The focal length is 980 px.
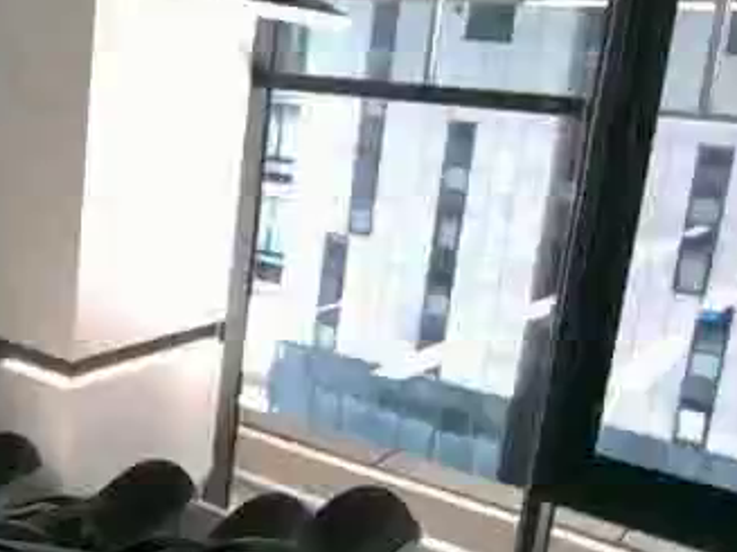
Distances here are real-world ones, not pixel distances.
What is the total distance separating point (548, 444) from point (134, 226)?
174.6cm

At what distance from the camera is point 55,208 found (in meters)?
3.435

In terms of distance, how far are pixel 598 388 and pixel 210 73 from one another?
1.931 metres

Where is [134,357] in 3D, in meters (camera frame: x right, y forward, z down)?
(-0.953, 3.882, 0.332)

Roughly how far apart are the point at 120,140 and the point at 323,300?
1.331 meters

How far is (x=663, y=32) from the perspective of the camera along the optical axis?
360.7cm

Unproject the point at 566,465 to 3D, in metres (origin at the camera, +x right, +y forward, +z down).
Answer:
(0.699, 3.866, 0.701)

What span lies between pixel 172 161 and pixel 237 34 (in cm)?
67.1

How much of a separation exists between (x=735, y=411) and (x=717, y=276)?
1.527 feet

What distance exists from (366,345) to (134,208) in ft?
4.168

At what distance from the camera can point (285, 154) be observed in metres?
4.503

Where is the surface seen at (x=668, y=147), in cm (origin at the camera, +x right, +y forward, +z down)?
(101.1, 374.6, -45.2)

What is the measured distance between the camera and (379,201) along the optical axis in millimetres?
4336

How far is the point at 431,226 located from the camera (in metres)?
4.246

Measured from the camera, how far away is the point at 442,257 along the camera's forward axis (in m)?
4.239

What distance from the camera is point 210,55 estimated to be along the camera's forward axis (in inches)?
157.09

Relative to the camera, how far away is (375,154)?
14.174 feet

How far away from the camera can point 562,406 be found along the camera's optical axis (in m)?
3.797
